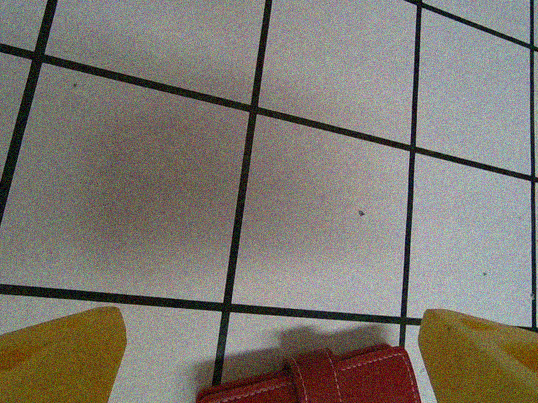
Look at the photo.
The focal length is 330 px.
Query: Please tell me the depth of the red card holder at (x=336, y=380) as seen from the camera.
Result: Approx. 14.8 cm
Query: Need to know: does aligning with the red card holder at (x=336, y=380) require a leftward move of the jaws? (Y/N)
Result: N
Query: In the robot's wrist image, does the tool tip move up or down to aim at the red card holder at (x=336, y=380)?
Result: Down
